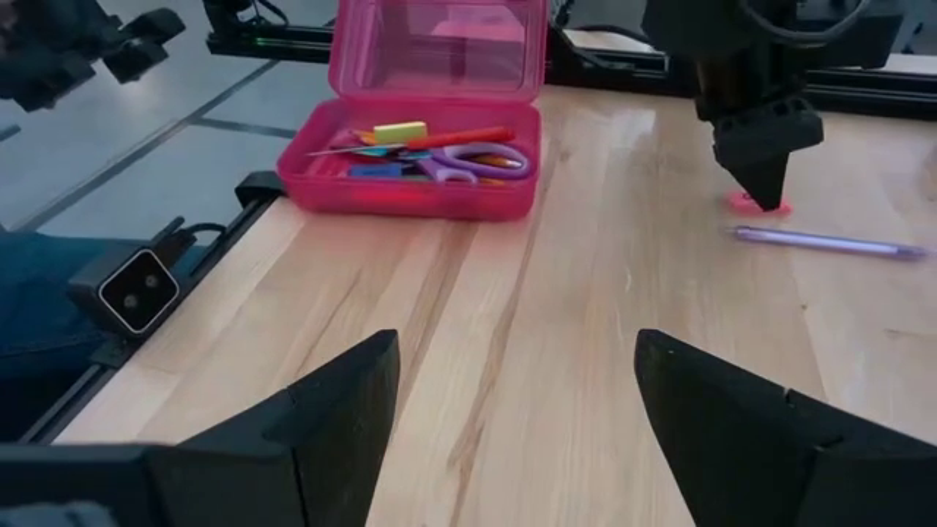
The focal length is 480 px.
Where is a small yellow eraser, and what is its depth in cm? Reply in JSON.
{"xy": [398, 132], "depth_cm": 44.4}
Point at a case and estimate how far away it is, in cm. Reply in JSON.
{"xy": [437, 60], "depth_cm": 50.0}
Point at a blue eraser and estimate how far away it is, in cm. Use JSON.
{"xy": [388, 169], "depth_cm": 41.4}
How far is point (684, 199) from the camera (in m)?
0.404
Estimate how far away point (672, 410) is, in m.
0.089
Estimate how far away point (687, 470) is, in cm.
8.5
